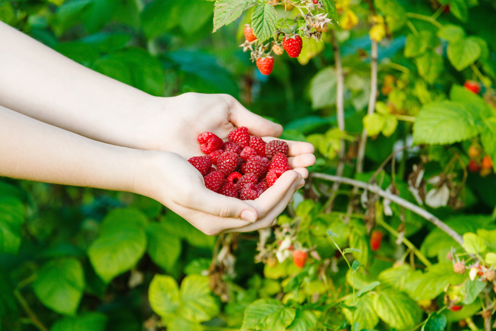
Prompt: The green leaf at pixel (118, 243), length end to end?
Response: close to 8.2 cm

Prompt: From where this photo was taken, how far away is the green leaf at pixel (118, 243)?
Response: That's 46.6 cm.

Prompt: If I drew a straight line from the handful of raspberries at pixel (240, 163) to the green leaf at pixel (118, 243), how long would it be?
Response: It's about 16.4 cm.

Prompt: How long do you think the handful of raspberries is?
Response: Estimated 9.5 cm.

